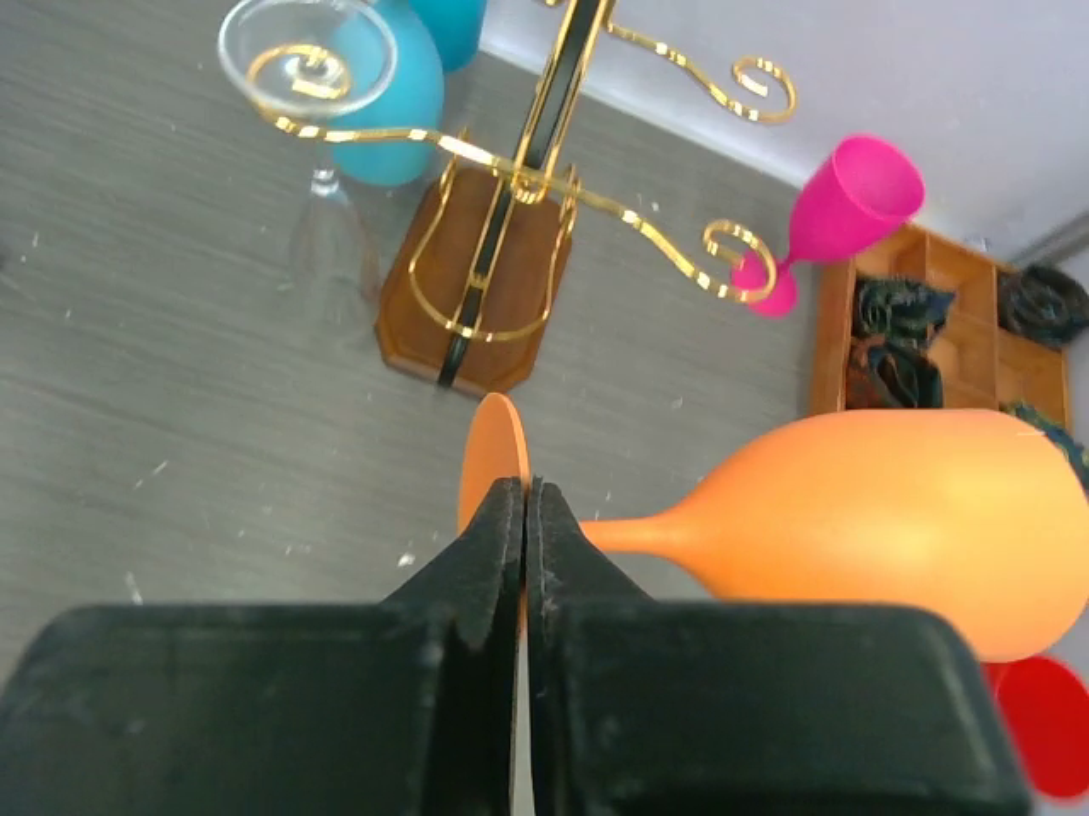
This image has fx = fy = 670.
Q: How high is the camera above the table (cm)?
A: 50.6
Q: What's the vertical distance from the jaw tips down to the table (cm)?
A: 36.4
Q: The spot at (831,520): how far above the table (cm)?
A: 35.8
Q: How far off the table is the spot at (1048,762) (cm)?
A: 15.2
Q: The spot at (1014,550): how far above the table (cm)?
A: 36.8
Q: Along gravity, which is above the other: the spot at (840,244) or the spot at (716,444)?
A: spot at (840,244)
